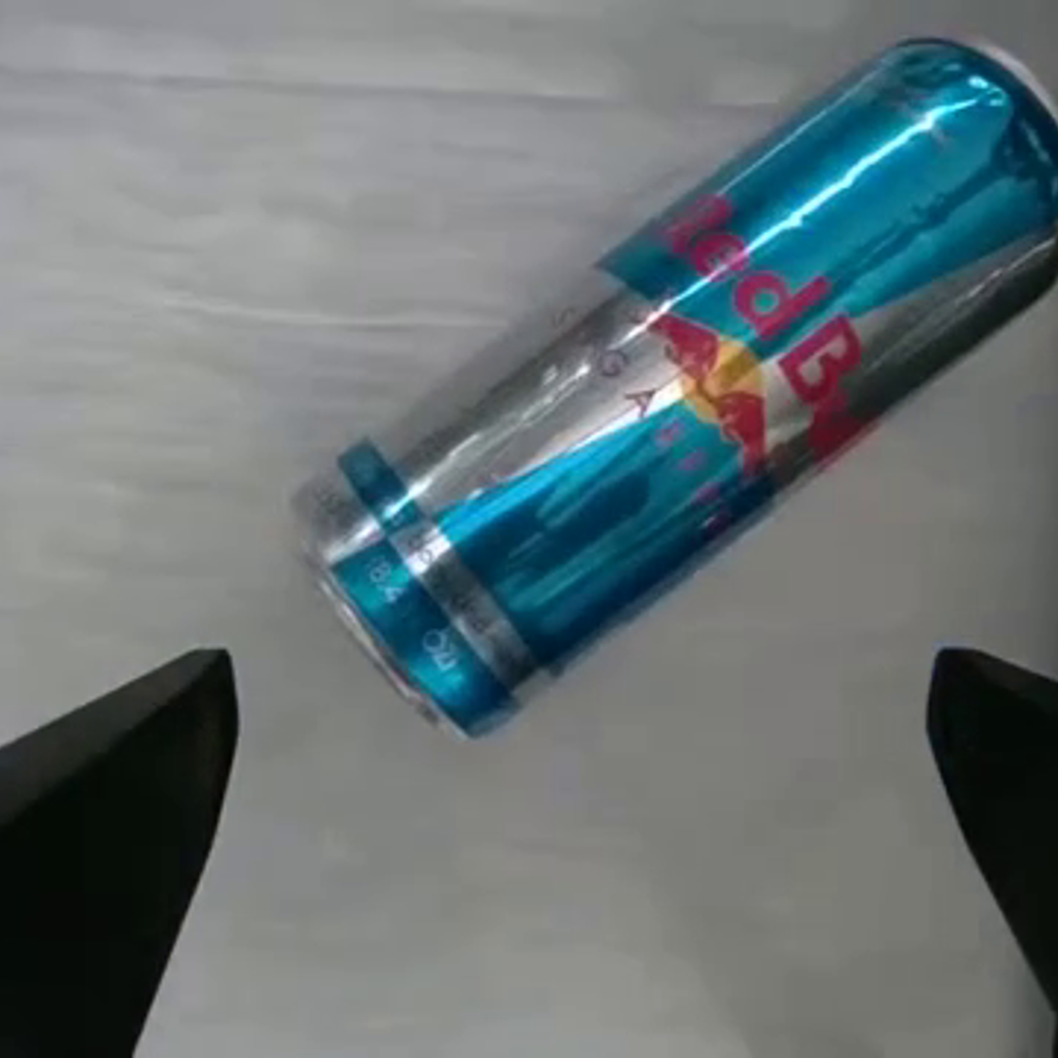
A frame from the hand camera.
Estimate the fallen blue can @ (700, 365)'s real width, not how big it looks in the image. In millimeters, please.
about 46 mm
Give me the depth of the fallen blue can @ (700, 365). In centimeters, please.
about 14.2 cm
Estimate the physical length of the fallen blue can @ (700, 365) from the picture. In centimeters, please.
about 13.5 cm
